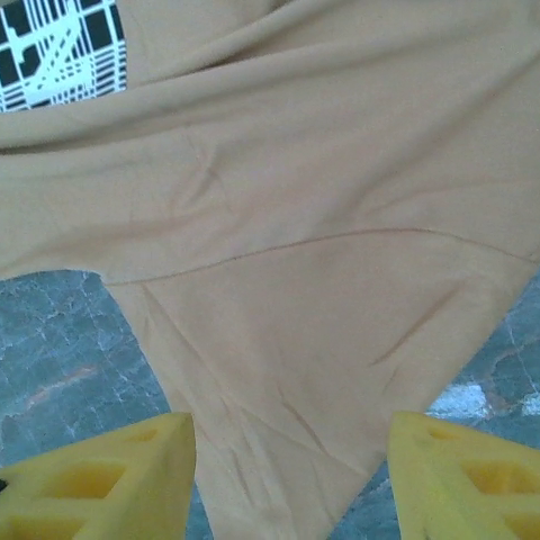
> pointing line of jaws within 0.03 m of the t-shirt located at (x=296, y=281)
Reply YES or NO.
YES.
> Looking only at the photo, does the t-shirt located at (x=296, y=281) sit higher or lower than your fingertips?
Higher.
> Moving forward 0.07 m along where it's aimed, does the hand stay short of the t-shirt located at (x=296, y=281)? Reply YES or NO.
YES.
